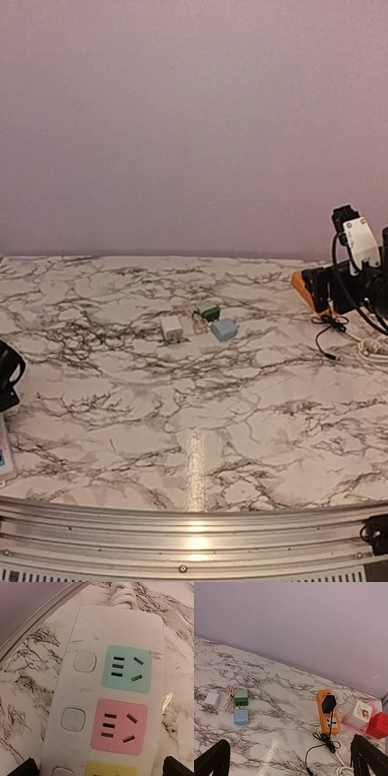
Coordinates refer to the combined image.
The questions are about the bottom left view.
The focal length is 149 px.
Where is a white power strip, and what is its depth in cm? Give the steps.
Pixel: (109, 692)
Edge pixels: (56, 683), (163, 699)
Apparent size = sqrt((163 - 56)^2 + (699 - 683)^2) = 108 px
True size: about 7.6 cm
Depth = focal length * true size / apparent size = 149 * 7.6 / 108 = 10.5 cm
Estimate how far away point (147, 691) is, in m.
0.10
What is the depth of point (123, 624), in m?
0.11
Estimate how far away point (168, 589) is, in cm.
16.9
